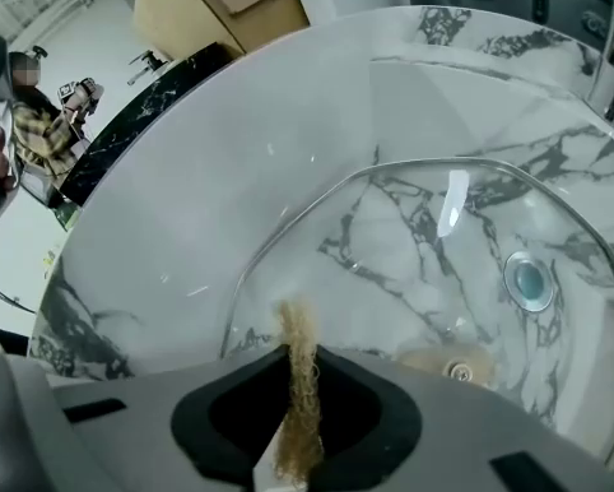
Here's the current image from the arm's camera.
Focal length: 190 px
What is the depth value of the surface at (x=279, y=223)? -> 141 millimetres
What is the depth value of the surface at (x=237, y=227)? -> 115 millimetres
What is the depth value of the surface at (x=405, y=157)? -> 180 millimetres
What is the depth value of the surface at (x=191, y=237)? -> 94 millimetres
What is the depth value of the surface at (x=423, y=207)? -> 186 millimetres
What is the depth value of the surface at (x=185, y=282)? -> 102 millimetres
